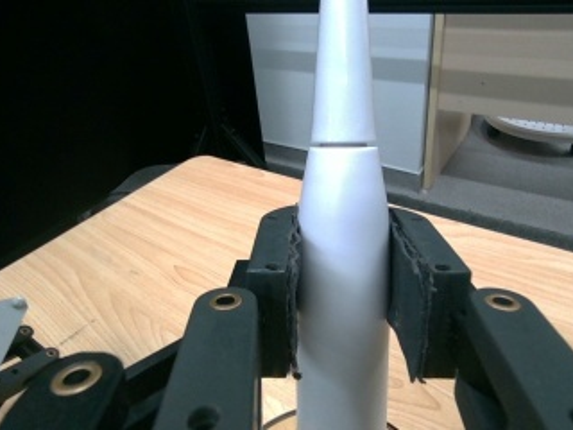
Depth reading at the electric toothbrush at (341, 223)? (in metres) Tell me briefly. I'd say 0.088 m.
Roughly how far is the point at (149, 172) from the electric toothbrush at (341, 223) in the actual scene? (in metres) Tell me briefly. It's about 1.541 m.
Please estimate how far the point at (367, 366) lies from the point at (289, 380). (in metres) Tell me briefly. Estimated: 0.185 m.
